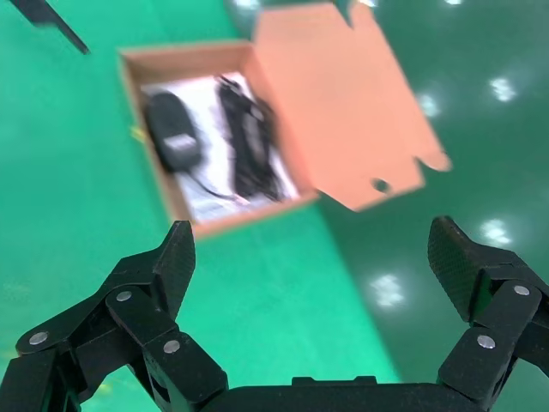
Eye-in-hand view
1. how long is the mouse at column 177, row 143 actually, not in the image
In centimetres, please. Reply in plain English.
At its longest, the mouse at column 177, row 143 measures roughly 10.6 centimetres.
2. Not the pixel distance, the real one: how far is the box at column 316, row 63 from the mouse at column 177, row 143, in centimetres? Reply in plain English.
Measured in 3D, the distance from the box at column 316, row 63 to the mouse at column 177, row 143 is 22.8 centimetres.
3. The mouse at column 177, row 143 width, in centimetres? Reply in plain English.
The true width of the mouse at column 177, row 143 is 5.2 centimetres.
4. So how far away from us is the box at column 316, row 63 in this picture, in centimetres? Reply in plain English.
The scene depth at the box at column 316, row 63 is 52.9 centimetres.
